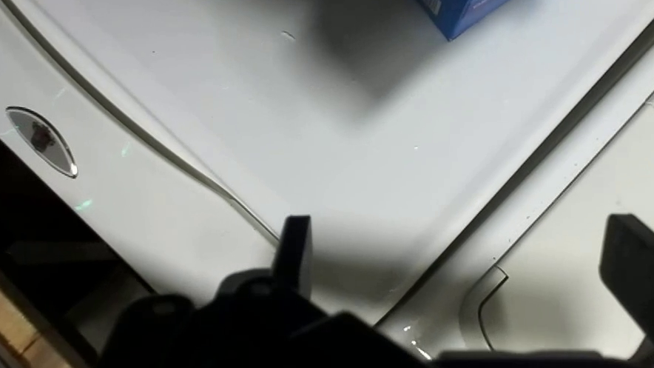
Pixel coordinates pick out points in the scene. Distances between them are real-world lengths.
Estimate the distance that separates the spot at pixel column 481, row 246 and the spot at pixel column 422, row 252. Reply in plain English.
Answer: About 5.4 centimeters, straight-line.
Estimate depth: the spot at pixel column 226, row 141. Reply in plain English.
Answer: About 47.3 centimeters from the camera.
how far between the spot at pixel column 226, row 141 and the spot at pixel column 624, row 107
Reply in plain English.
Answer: Best guess: 35.5 centimeters.
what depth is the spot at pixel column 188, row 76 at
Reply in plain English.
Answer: It's 47.8 centimeters away.
